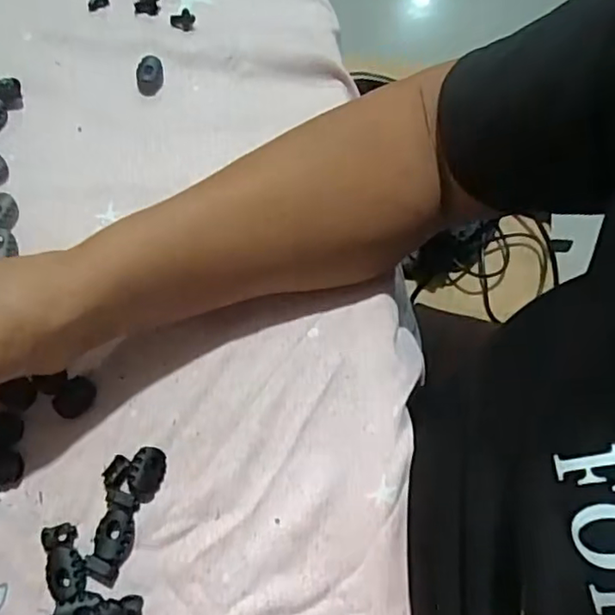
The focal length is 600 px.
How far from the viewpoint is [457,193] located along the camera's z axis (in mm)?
329

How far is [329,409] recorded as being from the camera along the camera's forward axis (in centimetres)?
31.7

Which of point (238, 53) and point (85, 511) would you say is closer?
point (85, 511)

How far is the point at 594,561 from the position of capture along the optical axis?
0.20 meters

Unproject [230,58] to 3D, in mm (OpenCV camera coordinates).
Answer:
(-53, -171, 399)

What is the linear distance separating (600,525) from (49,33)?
40.8cm

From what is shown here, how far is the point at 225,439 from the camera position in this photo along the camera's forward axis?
0.30 metres

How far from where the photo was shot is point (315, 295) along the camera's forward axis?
33.8 cm

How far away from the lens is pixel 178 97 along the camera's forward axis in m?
0.38

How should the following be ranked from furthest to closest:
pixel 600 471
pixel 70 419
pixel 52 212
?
pixel 52 212, pixel 70 419, pixel 600 471

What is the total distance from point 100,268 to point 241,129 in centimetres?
16.3

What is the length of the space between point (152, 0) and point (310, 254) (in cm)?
24.2

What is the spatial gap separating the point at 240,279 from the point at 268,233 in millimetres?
28

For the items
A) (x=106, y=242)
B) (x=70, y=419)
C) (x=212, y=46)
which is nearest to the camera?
(x=106, y=242)

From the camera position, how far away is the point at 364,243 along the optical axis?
1.054ft

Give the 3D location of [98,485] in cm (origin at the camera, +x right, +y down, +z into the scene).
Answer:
(-10.3, 8.7, 28.5)

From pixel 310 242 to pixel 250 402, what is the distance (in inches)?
3.54

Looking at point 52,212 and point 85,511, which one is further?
point 52,212

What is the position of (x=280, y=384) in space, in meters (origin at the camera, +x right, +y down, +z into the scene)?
(-0.015, 0.041, 0.321)

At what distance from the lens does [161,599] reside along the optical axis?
0.27m

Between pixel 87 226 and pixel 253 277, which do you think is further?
pixel 87 226

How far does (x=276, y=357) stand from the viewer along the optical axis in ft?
1.07

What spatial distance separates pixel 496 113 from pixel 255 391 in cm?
18.0
